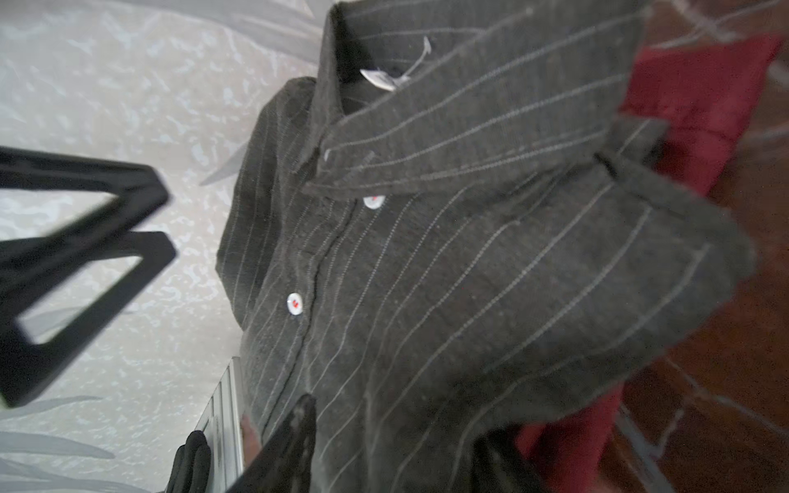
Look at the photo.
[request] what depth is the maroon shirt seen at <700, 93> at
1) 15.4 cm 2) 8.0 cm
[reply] 2
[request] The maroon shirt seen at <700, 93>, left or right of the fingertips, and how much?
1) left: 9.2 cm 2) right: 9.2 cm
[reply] 2
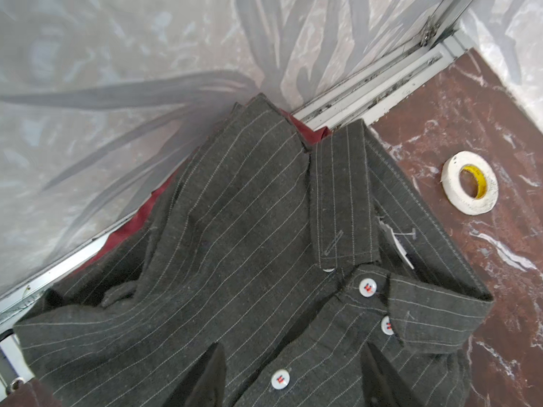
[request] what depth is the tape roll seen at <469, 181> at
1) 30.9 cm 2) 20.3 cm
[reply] 1
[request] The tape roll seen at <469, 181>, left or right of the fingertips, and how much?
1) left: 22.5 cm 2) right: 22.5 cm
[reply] 2
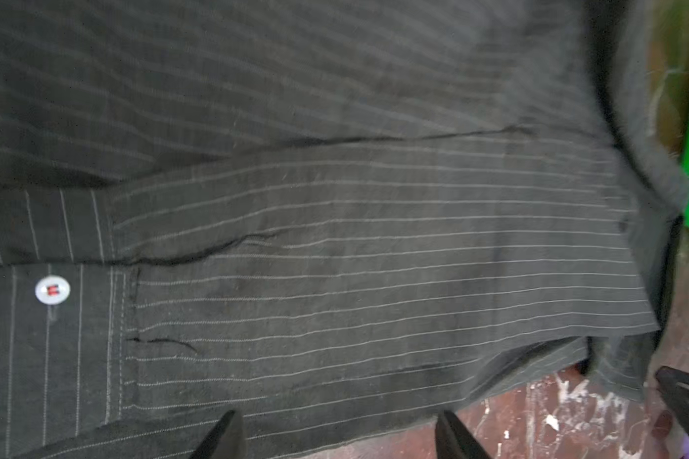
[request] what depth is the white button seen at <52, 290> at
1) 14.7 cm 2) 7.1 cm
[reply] 1
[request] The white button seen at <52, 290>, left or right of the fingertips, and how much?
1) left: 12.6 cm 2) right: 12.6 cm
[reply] 1
